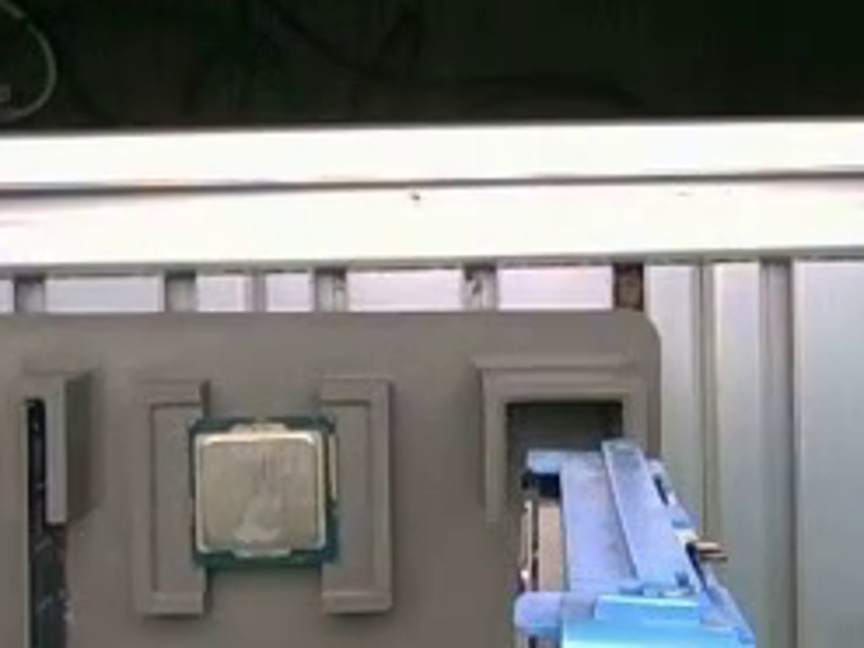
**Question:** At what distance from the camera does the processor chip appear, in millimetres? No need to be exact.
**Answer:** Roughly 348 millimetres.

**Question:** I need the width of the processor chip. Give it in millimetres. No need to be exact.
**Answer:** Roughly 35 millimetres.

